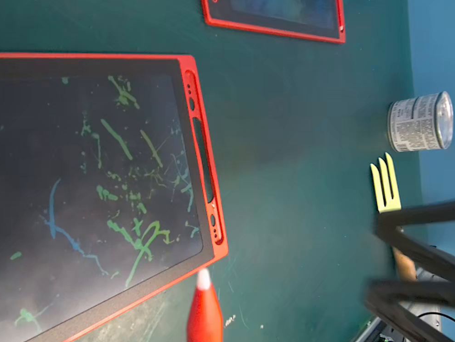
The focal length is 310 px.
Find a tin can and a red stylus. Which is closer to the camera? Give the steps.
Tin can: pixel (421, 117), depth: about 40.7 cm
Red stylus: pixel (205, 316), depth: about 8.2 cm
Comparison: 8.2 < 40.7
Closer to the camera: red stylus
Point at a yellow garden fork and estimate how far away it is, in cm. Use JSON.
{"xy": [385, 178], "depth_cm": 42.9}
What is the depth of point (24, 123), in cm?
15.5
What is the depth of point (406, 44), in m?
0.495
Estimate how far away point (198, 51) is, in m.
0.225
